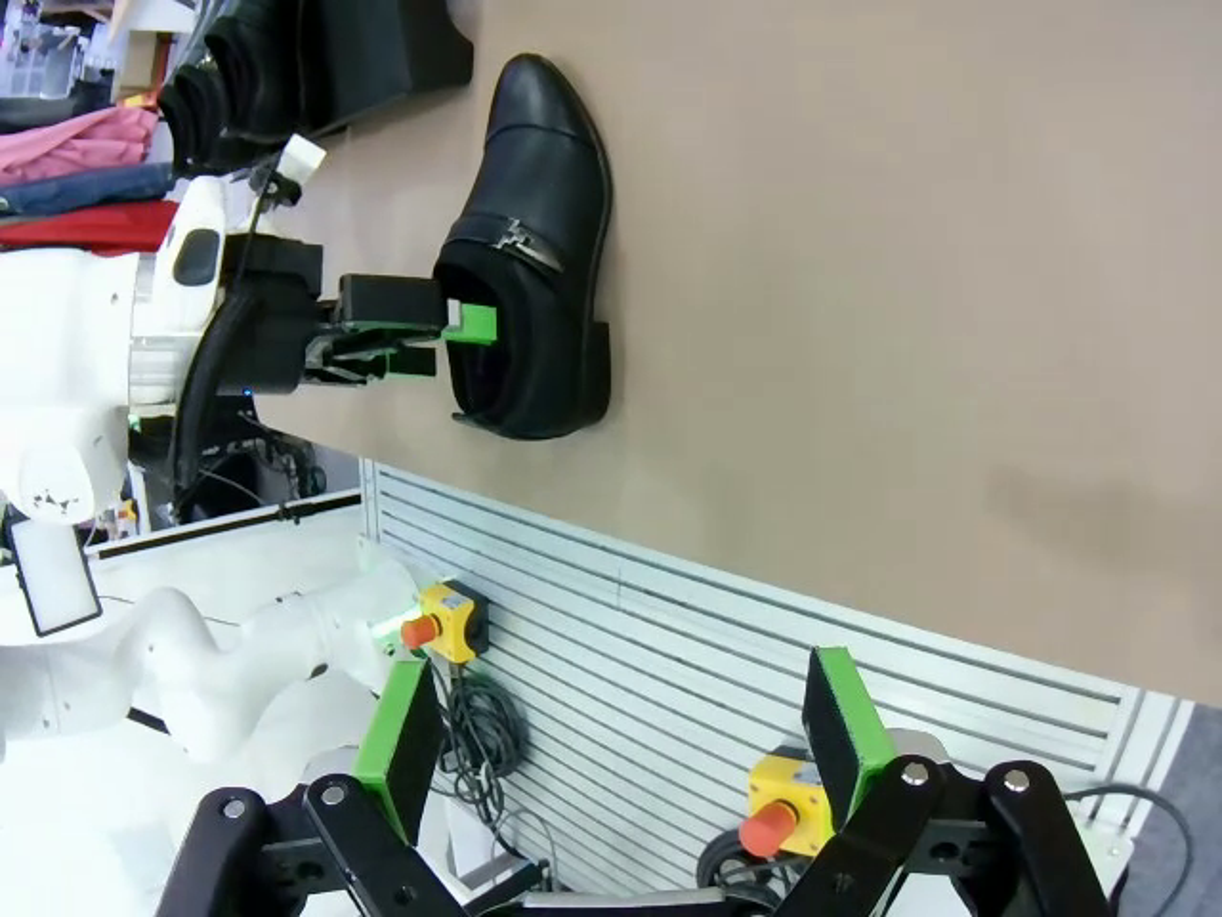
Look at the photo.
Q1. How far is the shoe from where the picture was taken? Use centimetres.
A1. 40.4

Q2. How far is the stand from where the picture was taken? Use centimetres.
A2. 47.6

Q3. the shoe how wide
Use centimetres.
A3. 10.1

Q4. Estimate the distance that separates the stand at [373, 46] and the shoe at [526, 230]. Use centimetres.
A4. 26.0

